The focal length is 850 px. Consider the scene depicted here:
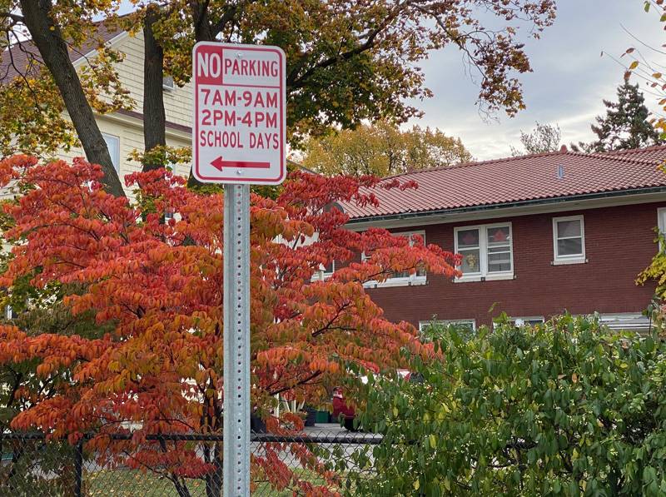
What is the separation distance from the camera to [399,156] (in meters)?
64.3

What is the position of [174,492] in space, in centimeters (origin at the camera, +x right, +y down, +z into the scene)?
(-162, 249, 868)

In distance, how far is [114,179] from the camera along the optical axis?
1163 centimetres

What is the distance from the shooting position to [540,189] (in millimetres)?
29344

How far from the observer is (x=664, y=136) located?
10406mm

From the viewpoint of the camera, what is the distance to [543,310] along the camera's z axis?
2838cm

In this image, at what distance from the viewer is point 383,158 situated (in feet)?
207

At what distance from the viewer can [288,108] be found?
1509 centimetres

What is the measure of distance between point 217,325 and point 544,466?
7.41ft

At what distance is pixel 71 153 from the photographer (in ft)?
83.0

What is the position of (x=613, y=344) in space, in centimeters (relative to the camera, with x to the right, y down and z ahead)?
(142, 48, 430)

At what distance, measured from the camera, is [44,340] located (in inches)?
219

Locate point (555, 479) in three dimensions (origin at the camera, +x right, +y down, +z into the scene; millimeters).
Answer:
(1071, 1113, 4094)

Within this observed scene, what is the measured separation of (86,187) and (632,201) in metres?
23.5

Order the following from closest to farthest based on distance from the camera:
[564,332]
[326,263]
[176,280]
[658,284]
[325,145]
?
[564,332] → [176,280] → [326,263] → [658,284] → [325,145]

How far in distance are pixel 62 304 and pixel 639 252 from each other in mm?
23182

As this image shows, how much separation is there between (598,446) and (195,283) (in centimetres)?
271

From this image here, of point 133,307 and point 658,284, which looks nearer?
point 133,307

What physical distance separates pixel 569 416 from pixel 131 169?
78.7 ft

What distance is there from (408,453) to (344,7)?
11010 mm

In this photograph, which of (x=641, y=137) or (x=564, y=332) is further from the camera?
(x=641, y=137)

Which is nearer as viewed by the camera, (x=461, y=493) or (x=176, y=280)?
(x=461, y=493)

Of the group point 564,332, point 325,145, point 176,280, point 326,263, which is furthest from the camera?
point 325,145
